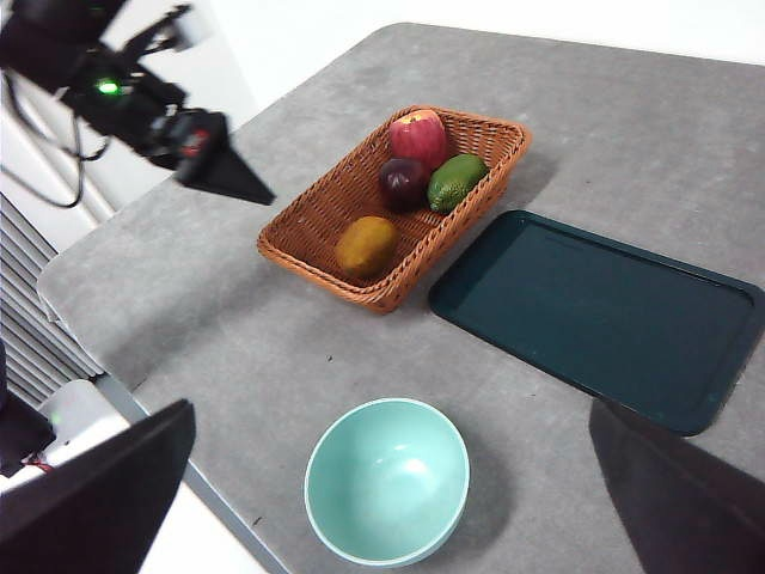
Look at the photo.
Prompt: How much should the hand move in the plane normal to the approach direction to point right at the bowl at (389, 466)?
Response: 0.3 centimetres left, 21.6 centimetres down.

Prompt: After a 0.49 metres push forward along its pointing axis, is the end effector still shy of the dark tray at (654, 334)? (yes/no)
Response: No.

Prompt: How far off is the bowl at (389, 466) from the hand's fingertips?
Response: 32.5 centimetres.

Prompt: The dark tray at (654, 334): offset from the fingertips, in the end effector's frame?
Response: 22.3 centimetres right, 13.3 centimetres down, 31.0 centimetres forward.

